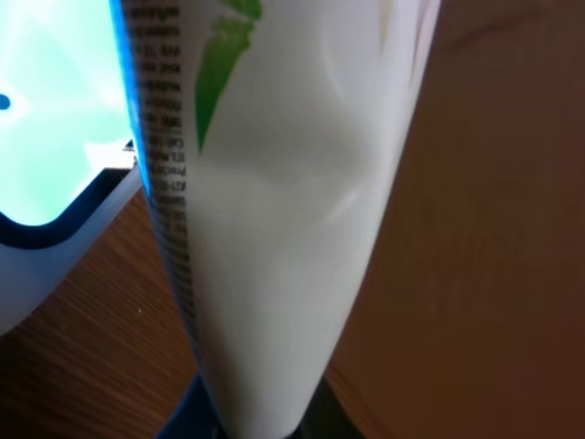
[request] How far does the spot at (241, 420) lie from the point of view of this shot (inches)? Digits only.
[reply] 2.5
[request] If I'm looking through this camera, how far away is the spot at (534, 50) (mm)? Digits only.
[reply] 179
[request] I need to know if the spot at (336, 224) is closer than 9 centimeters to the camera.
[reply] Yes
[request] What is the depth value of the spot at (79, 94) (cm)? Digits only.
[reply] 10.9
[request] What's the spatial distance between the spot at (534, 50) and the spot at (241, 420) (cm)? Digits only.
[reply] 19.3
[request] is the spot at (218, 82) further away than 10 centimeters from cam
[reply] No
